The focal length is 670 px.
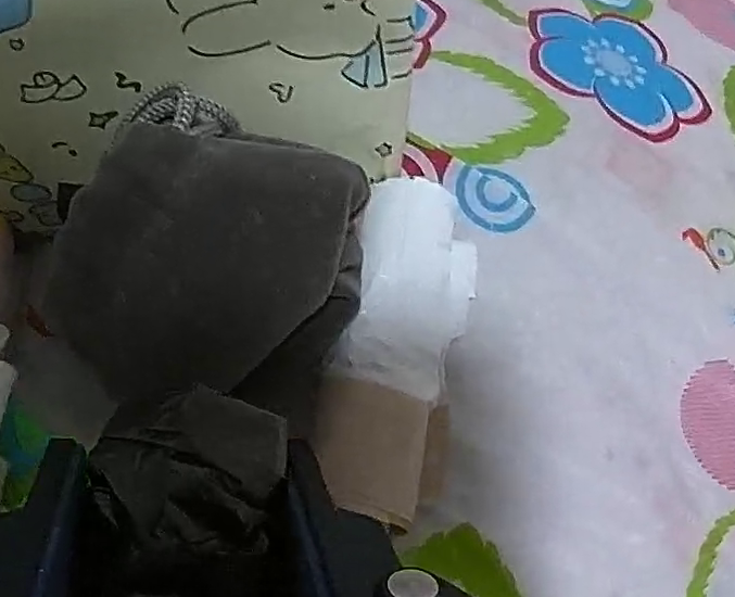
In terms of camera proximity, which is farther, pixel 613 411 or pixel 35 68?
pixel 613 411

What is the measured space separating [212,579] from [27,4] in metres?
0.12

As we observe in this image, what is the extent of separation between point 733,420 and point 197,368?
0.15 m

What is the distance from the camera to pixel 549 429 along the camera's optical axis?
0.17 m

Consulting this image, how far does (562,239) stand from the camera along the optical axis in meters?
0.20

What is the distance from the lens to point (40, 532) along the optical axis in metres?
0.08

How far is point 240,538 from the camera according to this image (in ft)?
0.31

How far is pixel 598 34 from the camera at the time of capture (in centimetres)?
26.9

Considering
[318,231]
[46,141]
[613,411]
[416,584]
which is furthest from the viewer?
[613,411]

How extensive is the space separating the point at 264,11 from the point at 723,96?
0.22 m

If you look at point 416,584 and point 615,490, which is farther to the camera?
point 615,490

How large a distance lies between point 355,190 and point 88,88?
2.70 inches

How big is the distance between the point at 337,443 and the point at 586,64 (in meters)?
0.19

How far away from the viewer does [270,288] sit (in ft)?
0.44

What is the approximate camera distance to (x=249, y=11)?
0.14 meters

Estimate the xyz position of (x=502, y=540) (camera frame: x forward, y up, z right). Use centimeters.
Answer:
(15.0, -5.6, 3.4)

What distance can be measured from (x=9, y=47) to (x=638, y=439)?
181mm

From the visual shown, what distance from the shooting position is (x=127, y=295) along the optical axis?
0.431 feet

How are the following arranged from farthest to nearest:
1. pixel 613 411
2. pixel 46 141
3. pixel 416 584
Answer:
pixel 613 411 → pixel 46 141 → pixel 416 584

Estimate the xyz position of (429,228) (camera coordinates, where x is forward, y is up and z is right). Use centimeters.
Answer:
(17.5, 1.8, 1.7)

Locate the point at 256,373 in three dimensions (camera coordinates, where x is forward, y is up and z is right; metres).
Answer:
(0.146, -0.017, -0.024)

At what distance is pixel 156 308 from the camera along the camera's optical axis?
0.432 ft

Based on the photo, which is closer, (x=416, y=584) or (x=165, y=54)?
(x=416, y=584)
